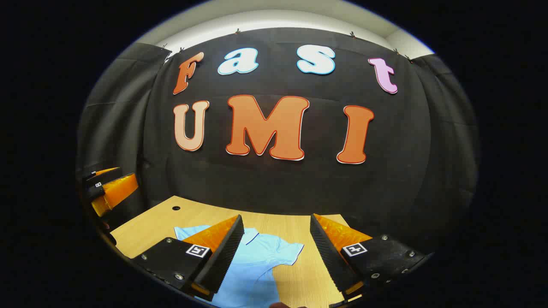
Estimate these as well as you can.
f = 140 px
<question>Say the depth of point [236, 213]. Measure in inches. Round it.</question>
<answer>26 in</answer>
<question>Tell me the distance from the viewpoint to point [288, 98]. Measure in inches. Round it.</question>
<answer>21 in</answer>
<question>i need the depth for point [322, 133]
Measure in inches. Round it.</question>
<answer>22 in</answer>
<question>Say which is more distant from the camera: point [238, 72] or point [307, 255].</question>
<answer>Point [238, 72]</answer>
<question>Depth reading at point [209, 220], in inches? Round it.</question>
<answer>22 in</answer>
<question>Estimate the distance between the camera and point [342, 75]. Measure in inches. Round it.</question>
<answer>19 in</answer>
